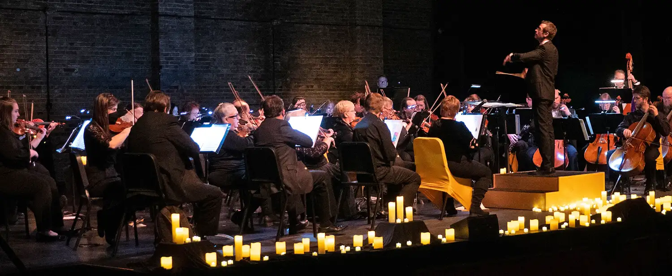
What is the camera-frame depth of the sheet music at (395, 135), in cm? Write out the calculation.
Edges: (384, 119), (395, 147)
Actual size parallel to the image plane ≈ 30.0 cm
Apparent size = sqrt((395 - 384)^2 + (147 - 119)^2) = 30 px
Focal length ≈ 730 px
Distance from the camera = focal length * actual size / apparent size = 730 * 30.0 / 30 = 730.0 cm
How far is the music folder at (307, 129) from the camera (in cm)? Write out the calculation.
Edges: (287, 121), (321, 121)
Actual size parallel to the image plane ≈ 31.4 cm
Apparent size = 321 - 287 = 34 px
Distance from the camera = focal length * actual size / apparent size = 730 * 31.4 / 34 = 674.2 cm
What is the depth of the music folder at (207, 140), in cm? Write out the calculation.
Edges: (190, 135), (227, 135)
Actual size parallel to the image plane ≈ 31.7 cm
Apparent size = 227 - 190 = 37 px
Distance from the camera = focal length * actual size / apparent size = 730 * 31.7 / 37 = 625.4 cm
